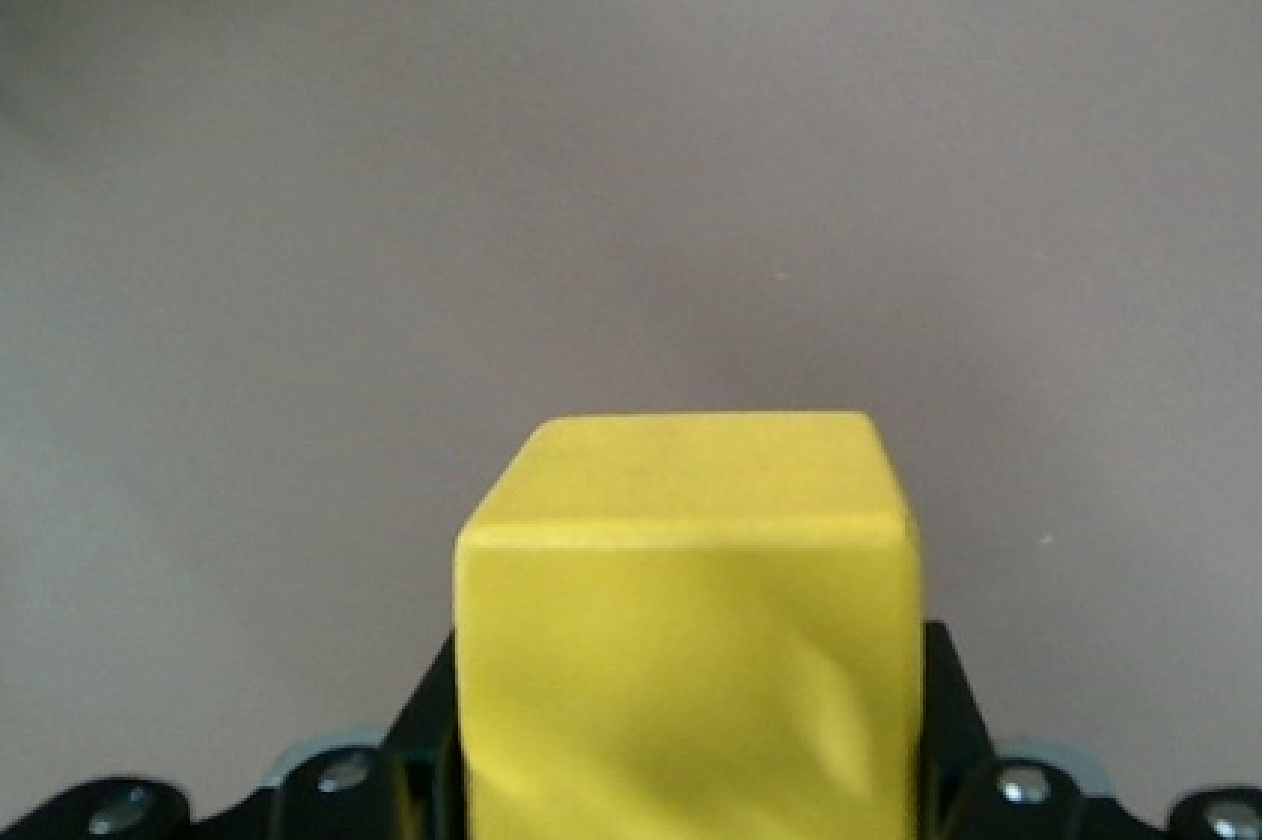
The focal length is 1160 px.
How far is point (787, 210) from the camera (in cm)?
51.4
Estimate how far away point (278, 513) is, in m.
0.569
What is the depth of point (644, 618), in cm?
12.3
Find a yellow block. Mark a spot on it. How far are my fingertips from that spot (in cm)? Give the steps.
Where the fingertips would meet: pixel (714, 680), depth ≈ 16.4 cm
Yellow block: pixel (694, 585), depth ≈ 12.3 cm
Forward = object depth − fingertip depth = 12.3 − 16.4 = -4.1 cm
Right of the fingertips ≈ 0.1 cm
Down from the fingertips ≈ -2.5 cm
Straight-line distance = √(forward² + right² + down²) = √((-4.1)² + 0.1² + (-2.5)²) = 4.8 cm
